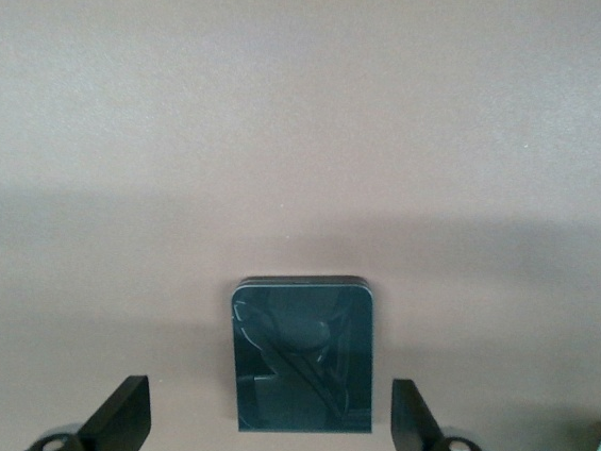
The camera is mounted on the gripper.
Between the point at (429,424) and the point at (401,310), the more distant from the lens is the point at (401,310).
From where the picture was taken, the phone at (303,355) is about 8.2 inches away.
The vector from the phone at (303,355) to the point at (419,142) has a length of 4.8 inches.
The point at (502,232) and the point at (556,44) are 3.6 inches apart.
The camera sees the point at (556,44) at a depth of 7.7 inches.
